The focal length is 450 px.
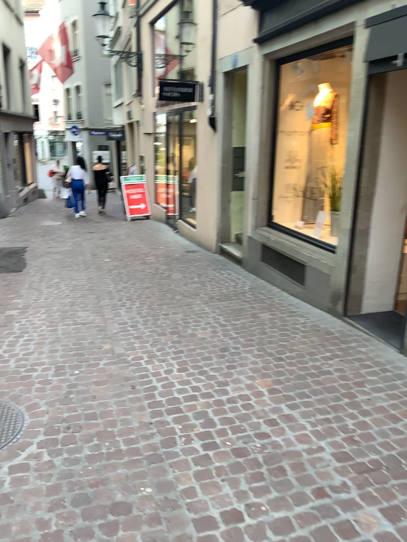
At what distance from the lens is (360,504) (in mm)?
2012

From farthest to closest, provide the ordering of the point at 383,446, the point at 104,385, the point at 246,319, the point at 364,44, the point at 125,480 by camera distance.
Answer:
the point at 246,319 → the point at 364,44 → the point at 104,385 → the point at 383,446 → the point at 125,480

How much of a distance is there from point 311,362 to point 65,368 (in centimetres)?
186

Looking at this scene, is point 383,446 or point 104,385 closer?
point 383,446

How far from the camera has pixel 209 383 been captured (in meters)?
3.15

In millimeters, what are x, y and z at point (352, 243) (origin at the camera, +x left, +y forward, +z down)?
(-1357, 4090, -196)

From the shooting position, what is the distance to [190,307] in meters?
4.78

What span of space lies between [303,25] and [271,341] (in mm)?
3042

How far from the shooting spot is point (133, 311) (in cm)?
466

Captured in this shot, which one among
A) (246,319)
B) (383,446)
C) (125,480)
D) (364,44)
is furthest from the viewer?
(246,319)

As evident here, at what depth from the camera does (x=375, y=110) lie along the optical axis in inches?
151

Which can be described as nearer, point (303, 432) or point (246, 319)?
point (303, 432)

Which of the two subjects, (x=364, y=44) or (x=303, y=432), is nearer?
(x=303, y=432)

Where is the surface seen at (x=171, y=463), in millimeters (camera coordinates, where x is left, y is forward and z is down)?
(160, 2320, 1026)

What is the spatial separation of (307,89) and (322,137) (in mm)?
585

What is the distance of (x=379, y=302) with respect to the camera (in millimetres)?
4316

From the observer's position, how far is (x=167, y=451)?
2.42m

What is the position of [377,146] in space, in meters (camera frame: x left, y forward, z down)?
(-1.51, 3.88, -1.03)

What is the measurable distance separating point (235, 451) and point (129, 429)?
638mm

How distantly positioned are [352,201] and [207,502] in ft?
9.41

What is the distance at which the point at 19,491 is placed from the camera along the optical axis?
2.12m

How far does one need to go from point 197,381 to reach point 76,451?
102 cm

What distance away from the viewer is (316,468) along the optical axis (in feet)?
7.40
